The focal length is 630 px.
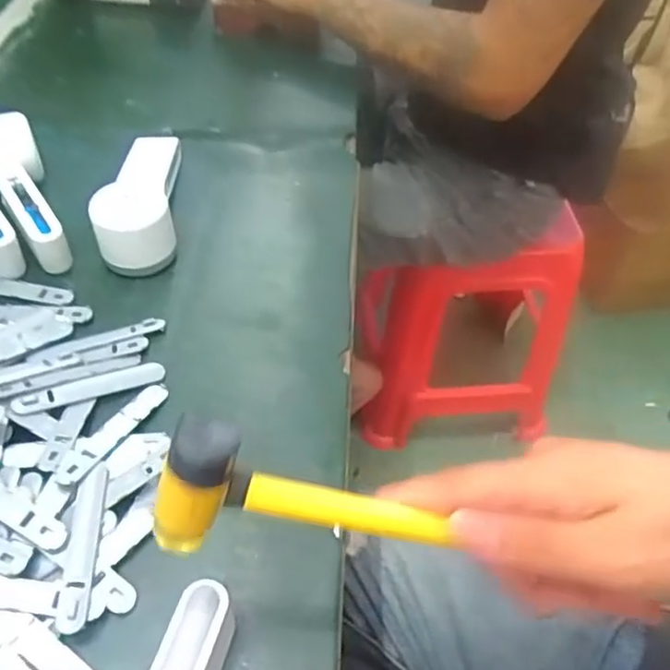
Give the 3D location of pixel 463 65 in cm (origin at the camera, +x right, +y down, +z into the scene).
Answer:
(12.9, -27.0, 63.0)

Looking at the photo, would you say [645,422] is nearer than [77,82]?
No

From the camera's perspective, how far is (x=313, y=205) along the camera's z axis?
22.31 inches

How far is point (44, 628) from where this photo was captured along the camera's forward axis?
315mm

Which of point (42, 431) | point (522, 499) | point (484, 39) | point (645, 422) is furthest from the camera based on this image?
point (645, 422)

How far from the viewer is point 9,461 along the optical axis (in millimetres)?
372

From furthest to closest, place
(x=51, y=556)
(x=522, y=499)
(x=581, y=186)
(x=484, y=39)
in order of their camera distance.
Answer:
(x=581, y=186)
(x=484, y=39)
(x=51, y=556)
(x=522, y=499)

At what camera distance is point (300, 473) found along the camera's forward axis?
393 millimetres

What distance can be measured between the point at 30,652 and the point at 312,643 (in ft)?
0.455

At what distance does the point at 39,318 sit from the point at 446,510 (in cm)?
33.2

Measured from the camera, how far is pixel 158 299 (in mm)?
486

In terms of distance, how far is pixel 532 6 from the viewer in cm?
58.0

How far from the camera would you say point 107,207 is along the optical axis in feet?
1.542

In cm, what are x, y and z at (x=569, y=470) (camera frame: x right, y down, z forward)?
(9.5, 5.4, 25.3)

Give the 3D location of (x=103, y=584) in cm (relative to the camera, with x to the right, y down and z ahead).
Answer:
(-12.3, 13.3, 33.4)

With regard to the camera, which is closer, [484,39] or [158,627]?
[158,627]

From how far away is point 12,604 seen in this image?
0.318 m

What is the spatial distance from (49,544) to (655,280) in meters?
1.474

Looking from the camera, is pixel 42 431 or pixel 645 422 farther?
pixel 645 422

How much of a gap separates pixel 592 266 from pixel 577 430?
0.390 meters

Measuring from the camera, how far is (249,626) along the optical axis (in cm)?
32.5

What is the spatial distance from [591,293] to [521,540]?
135.1 centimetres

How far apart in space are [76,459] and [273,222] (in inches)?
10.47
